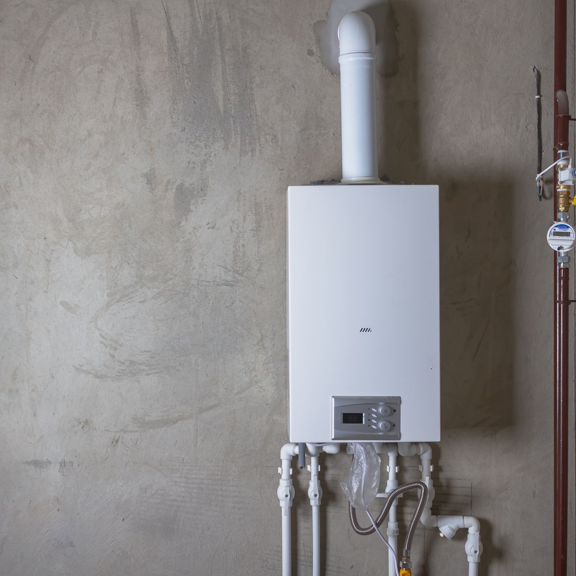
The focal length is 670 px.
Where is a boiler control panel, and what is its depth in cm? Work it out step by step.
Location: (366, 418)
Endpoints: (331, 418), (400, 418)
Size in pixels = 400 − 331 = 69 px
Physical size ≈ 17.8 cm
Depth = focal length × physical size / size in pixels = 670 × 17.8 / 69 = 172.8 cm
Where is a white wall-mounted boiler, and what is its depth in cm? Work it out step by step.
Location: (362, 285)
Endpoints: (356, 12), (366, 440)
Size in pixels = √((366 − 356)² + (440 − 12)²) = 428 px
Physical size ≈ 111.7 cm
Depth = focal length × physical size / size in pixels = 670 × 111.7 / 428 = 174.9 cm
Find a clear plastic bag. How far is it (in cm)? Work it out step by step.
Location: (362, 475)
Endpoints: (359, 509), (364, 443)
Size in pixels = √((364 − 359)² + (509 − 443)²) = 66 px
Physical size ≈ 18.7 cm
Depth = focal length × physical size / size in pixels = 670 × 18.7 / 66 = 189.8 cm
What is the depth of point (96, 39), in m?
2.03
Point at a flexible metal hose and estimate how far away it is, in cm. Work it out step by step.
Location: (387, 509)
Endpoints: (354, 529), (426, 497)
Size in pixels = √((426 − 354)² + (529 − 497)²) = 79 px
Physical size ≈ 22.4 cm
Depth = focal length × physical size / size in pixels = 670 × 22.4 / 79 = 190.0 cm
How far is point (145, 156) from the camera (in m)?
2.03
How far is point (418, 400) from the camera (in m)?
1.74
